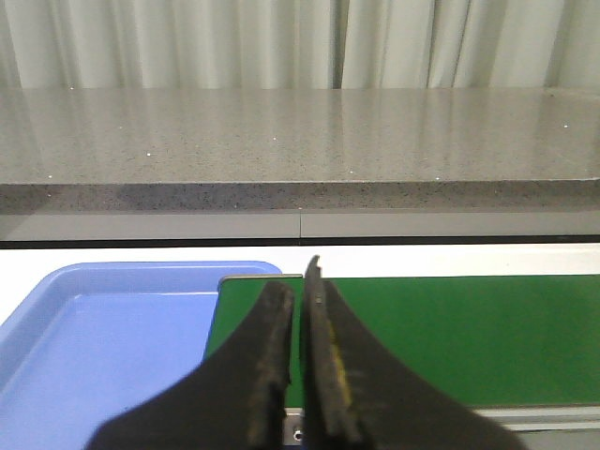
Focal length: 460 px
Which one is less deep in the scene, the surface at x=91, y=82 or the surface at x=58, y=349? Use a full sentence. Comparing the surface at x=91, y=82 and the surface at x=58, y=349, the smaller distance from the camera belongs to the surface at x=58, y=349.
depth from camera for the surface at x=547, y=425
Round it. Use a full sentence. The surface at x=547, y=425 appears at a camera distance of 0.31 m.
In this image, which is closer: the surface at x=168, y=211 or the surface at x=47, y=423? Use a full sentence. Checking the surface at x=168, y=211 against the surface at x=47, y=423, the one with less depth is the surface at x=47, y=423.
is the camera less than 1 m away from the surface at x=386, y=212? yes
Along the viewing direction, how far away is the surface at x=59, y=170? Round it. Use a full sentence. The camera's distance to the surface at x=59, y=170 comes out to 0.63 m.
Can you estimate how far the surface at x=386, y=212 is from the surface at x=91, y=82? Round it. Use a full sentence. The distance separating the surface at x=91, y=82 and the surface at x=386, y=212 is roughly 0.85 m.
